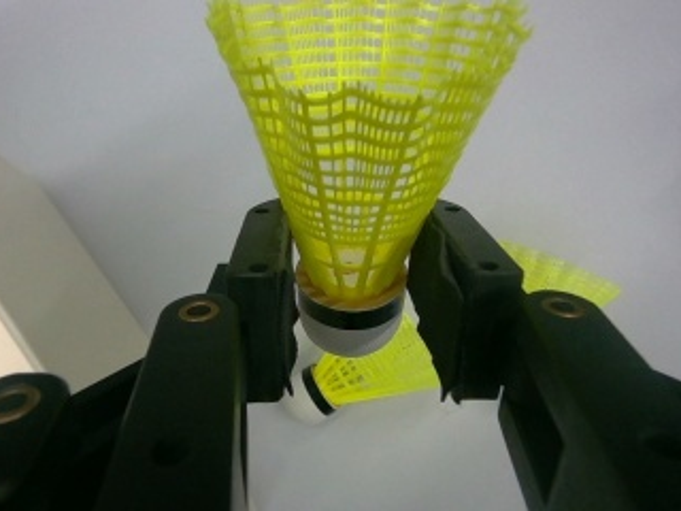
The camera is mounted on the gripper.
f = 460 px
Question: Relative to the yellow shuttlecock located at (364,137), how far back does the spot at pixel (22,126) sit? (in cm)
Answer: 18.1 centimetres

Question: Along the optical axis, what's the offset from the spot at pixel (41,348) to the spot at pixel (190,88)? (in cm)
Answer: 16.0 centimetres

Question: Distance from camera to the spot at pixel (247,279): does it exceed 10 centimetres? Yes or no?
Answer: No

Question: I want to know how far the spot at pixel (147,184) is from the camera. (in cm)
Answer: 25.4 centimetres

Question: How far is the spot at pixel (556,196) from where the picture was taken? (in cm)
Answer: 29.3 centimetres

Question: Depth reading at the spot at pixel (430,418)? (in cm)
Answer: 26.2 centimetres

